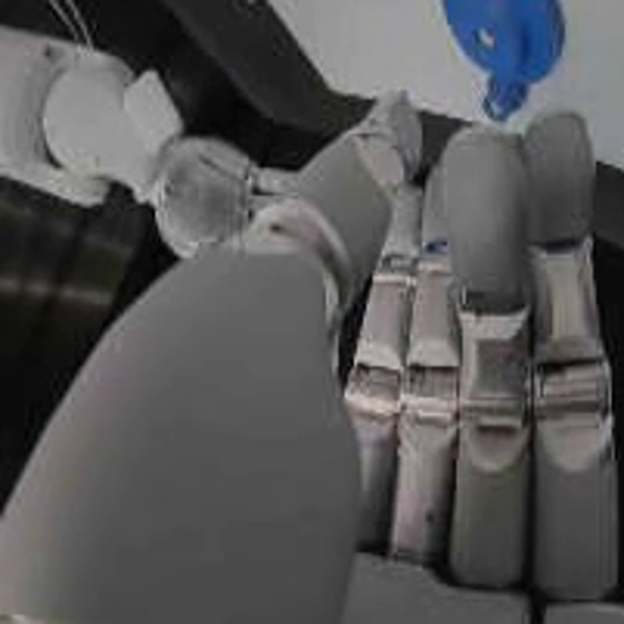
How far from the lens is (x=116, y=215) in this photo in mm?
1246

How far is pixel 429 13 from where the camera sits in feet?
0.687

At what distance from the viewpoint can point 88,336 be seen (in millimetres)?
1368

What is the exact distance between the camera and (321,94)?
1.424 feet

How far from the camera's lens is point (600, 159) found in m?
0.190

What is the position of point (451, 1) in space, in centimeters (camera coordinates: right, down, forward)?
(6.5, -11.5, 16.9)

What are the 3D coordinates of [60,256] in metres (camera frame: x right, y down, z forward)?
(-0.812, -0.143, 1.211)

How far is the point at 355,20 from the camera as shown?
268 millimetres

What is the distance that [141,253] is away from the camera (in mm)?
1341

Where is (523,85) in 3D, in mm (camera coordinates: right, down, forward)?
(107, -91, 185)

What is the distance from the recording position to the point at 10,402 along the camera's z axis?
1.319 m

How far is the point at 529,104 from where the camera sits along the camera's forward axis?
0.204m
